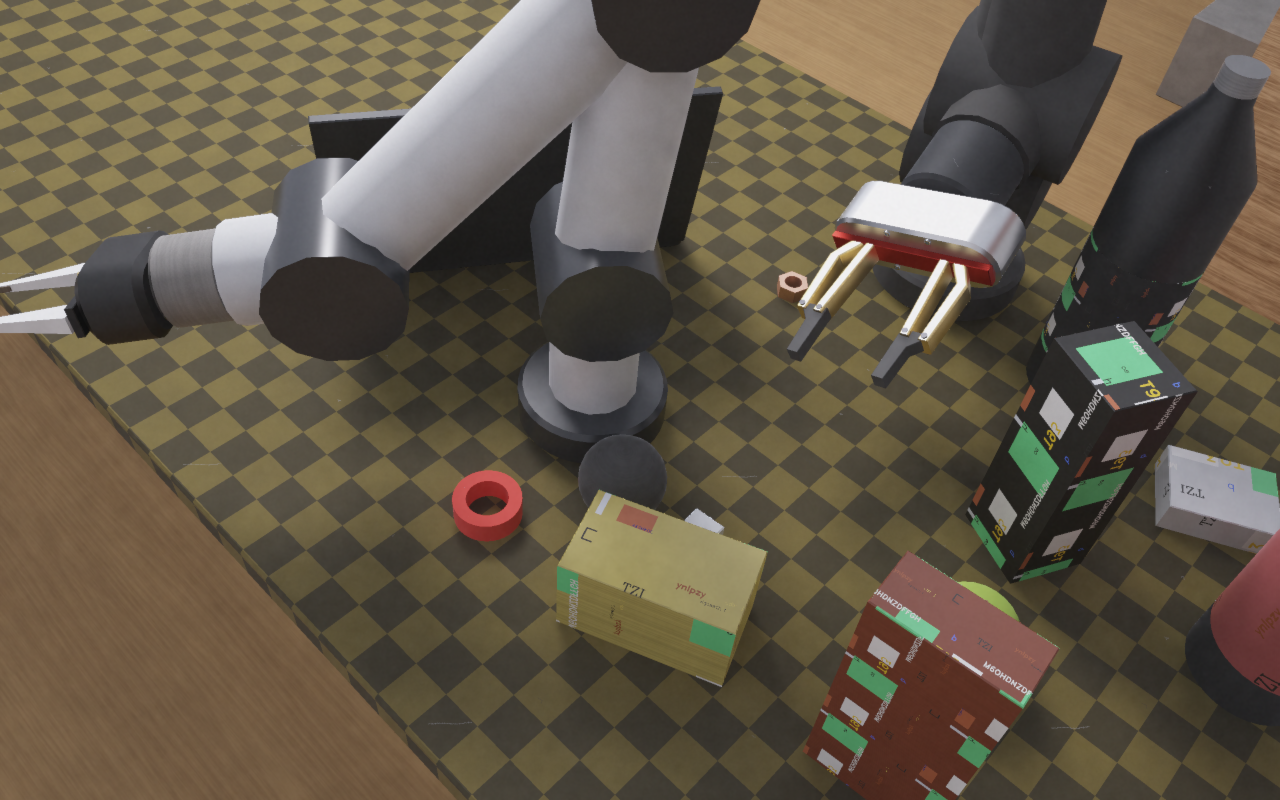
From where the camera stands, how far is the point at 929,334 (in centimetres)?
73.9

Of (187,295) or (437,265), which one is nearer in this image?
(187,295)

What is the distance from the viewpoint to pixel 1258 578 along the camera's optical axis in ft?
2.269

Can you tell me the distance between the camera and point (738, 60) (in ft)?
4.170

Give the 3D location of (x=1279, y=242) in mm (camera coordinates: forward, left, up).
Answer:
(1895, -1134, 279)

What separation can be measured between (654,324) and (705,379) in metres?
0.178

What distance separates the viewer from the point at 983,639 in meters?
0.551

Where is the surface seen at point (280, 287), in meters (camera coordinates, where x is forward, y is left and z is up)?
(0.661, 0.222, 0.070)

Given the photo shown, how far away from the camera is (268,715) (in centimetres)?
140.0

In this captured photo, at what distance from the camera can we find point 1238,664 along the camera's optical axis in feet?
2.353

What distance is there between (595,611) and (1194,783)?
412 mm

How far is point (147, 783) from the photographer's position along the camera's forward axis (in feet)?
4.367

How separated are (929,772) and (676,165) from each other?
537mm

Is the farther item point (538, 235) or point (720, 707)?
point (538, 235)

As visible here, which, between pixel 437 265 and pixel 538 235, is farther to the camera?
pixel 437 265

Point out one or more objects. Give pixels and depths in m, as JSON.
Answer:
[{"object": "nut", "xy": [788, 284], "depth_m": 1.005}]

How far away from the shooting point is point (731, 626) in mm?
679

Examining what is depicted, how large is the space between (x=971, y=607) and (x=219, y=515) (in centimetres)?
53.9
